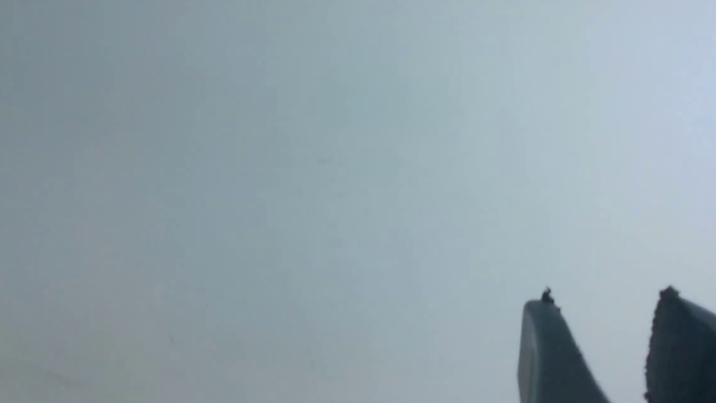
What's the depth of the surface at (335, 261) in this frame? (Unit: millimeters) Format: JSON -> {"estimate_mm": 766}
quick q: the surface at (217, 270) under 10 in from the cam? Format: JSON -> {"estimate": false}
